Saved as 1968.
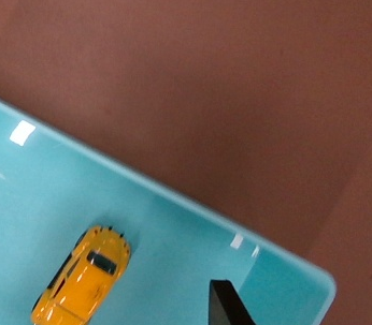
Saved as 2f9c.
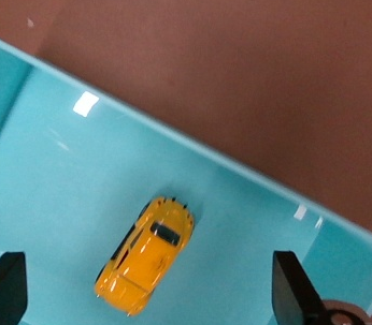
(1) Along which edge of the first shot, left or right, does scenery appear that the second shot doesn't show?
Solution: right
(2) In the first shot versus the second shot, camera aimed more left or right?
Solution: right
